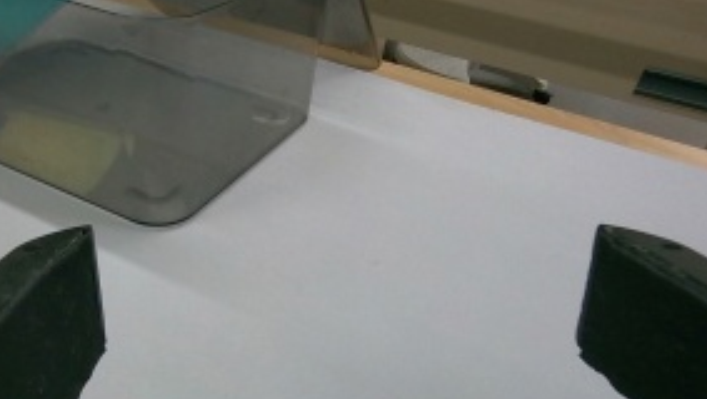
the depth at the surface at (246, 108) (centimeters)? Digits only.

26.8

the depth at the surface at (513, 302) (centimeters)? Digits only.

24.7

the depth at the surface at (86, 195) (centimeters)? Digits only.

24.8

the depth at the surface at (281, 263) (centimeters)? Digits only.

24.2

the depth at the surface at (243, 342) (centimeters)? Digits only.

20.0

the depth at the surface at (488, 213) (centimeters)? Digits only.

30.5

